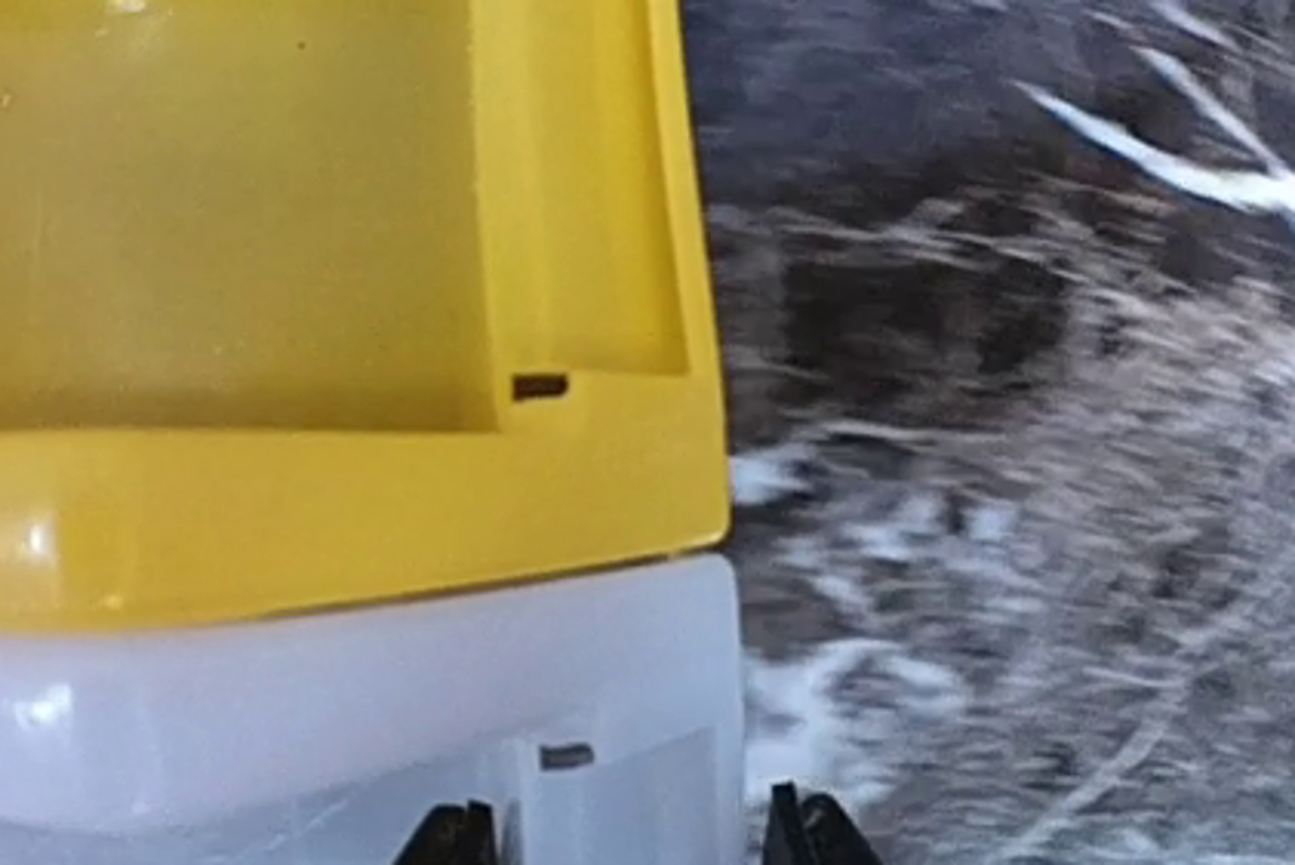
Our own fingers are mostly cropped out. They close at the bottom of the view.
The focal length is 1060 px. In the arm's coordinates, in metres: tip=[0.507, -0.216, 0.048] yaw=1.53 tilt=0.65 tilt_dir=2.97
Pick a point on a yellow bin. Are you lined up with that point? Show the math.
Yellow bin: pixel (176, 189)
Going straight down, the gripper lands at: (612, 781)
Error right in the image ≈ -0.056 m
Error up in the image ≈ 0.074 m
Image right, in the arm's axes = (cos(yaw), sin(yaw)) = (cos(1.53), sin(1.53)) = (0.041, 0.999)
Image up, in the arm's axes = (-sin(yaw), cos(yaw)) = (-0.999, 0.041)
Move = error right × image right + error up × image up = -0.056 × (0.041, 0.999) + 0.074 × (-0.999, 0.041) = (-0.076, -0.053) m
Target = tip + move = (0.507, -0.216) + (-0.076, -0.053) = (0.431, -0.269) m
Distance to move = √((-0.076)² + (-0.053)²) = 0.093 m
Lined up (within 0.02 m)? 0.093 ≥ 0.02, so no
